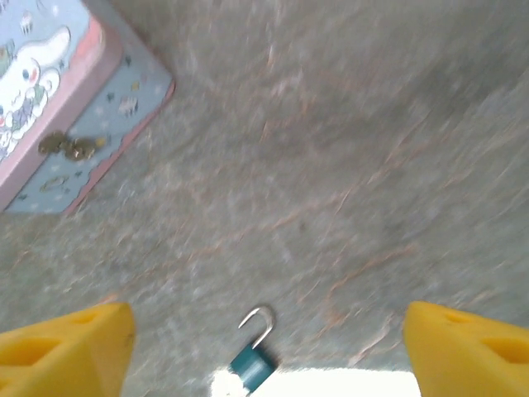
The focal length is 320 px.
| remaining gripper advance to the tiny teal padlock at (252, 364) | 3 in |
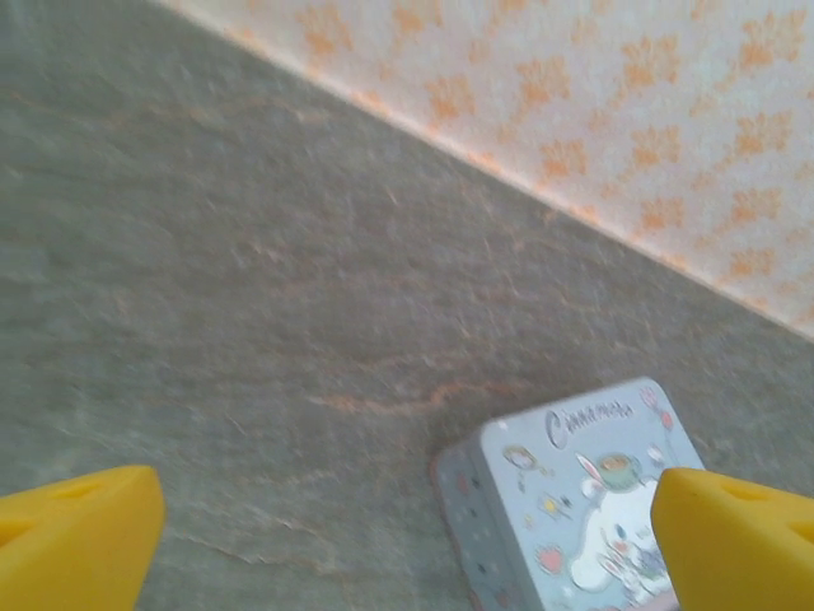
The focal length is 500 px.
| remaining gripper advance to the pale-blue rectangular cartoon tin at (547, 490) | 6 in |
